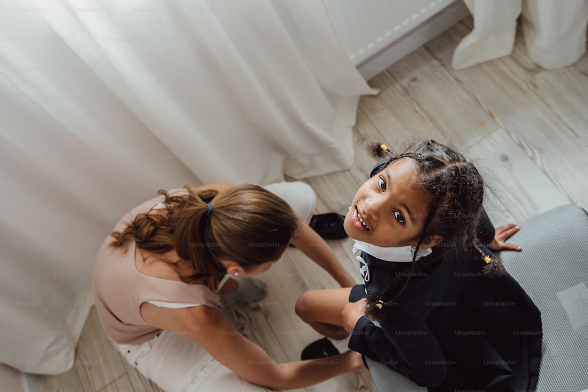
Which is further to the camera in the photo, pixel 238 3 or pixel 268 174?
pixel 268 174

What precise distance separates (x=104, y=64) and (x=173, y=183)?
1.68ft

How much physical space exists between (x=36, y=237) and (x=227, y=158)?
0.62 metres

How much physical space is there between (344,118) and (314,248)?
2.02ft

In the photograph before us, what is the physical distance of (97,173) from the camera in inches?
55.1

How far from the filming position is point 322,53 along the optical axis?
150cm

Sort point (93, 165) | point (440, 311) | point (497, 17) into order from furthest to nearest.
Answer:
point (497, 17) > point (93, 165) > point (440, 311)

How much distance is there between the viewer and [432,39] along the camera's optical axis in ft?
6.07

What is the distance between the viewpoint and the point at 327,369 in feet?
4.19

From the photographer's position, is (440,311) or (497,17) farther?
(497,17)

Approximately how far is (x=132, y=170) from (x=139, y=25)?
47 cm

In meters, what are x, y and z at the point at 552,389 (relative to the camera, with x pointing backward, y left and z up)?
(-0.99, -0.55, -0.41)

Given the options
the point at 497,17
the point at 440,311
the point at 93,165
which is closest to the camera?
the point at 440,311

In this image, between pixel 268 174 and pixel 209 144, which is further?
pixel 268 174

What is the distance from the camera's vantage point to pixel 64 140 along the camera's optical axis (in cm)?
128

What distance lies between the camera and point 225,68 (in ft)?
4.29

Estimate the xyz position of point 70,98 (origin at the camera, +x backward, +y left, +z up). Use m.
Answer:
(-1.18, 0.57, 0.25)

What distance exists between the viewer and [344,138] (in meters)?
1.73

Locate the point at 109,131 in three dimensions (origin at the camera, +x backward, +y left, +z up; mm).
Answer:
(-1299, 518, 179)

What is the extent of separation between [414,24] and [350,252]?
82cm

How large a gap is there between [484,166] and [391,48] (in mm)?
572

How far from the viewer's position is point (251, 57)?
53.5 inches

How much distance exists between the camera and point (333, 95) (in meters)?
1.72
